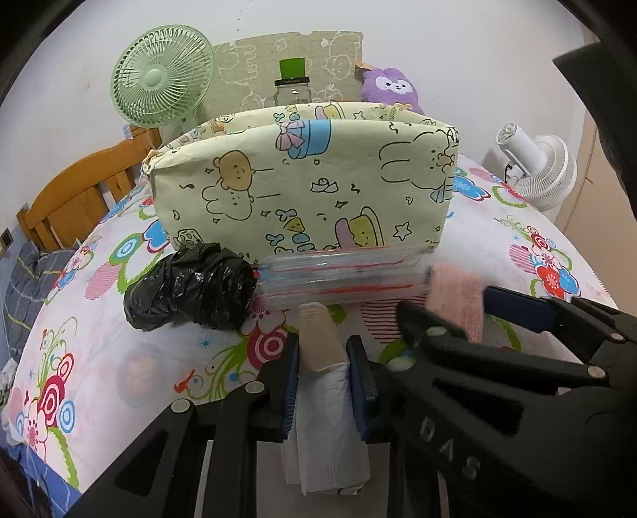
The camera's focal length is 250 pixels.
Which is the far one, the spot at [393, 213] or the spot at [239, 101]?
the spot at [239, 101]
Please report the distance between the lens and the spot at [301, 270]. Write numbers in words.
sixteen centimetres
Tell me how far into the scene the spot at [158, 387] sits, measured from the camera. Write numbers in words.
eleven centimetres
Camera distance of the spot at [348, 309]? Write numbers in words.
fifteen centimetres
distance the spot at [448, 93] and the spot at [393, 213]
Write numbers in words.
sixty-seven centimetres
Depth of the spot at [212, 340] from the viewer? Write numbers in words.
fourteen centimetres
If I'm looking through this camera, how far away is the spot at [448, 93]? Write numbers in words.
forty-eight centimetres
